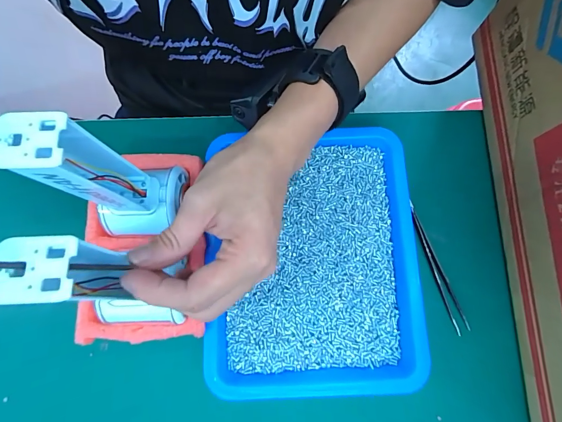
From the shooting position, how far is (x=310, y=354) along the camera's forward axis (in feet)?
0.855

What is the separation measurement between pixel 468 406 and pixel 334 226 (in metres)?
0.179

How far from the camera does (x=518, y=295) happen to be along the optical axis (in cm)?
26.4

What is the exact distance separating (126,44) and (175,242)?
0.964 ft

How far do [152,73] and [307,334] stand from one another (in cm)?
31.7

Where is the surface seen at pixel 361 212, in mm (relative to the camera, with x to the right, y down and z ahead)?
(72, 2, 280)

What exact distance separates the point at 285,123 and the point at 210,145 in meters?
0.105

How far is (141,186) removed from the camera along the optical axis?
228 mm

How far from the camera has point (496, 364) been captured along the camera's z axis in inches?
10.30

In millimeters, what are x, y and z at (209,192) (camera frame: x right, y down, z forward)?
(-39, -10, 172)

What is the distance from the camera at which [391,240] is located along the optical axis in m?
0.273

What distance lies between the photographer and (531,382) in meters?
0.252

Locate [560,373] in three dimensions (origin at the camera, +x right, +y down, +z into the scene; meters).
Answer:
(0.198, 0.115, 0.223)

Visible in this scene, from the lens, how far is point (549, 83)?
23.1 centimetres

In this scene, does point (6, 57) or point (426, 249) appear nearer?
point (426, 249)

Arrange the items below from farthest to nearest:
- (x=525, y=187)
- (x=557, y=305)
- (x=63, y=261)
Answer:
(x=525, y=187) > (x=557, y=305) > (x=63, y=261)

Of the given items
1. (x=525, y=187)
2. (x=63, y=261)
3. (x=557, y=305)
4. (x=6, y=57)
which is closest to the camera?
(x=63, y=261)

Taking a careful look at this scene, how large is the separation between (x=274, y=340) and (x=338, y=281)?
0.072m

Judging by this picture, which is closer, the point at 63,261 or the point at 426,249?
the point at 63,261

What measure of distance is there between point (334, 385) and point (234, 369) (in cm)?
8.1

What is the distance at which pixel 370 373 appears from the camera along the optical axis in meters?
0.256

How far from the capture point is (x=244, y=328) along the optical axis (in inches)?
10.37

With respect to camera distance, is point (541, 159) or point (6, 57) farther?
point (6, 57)
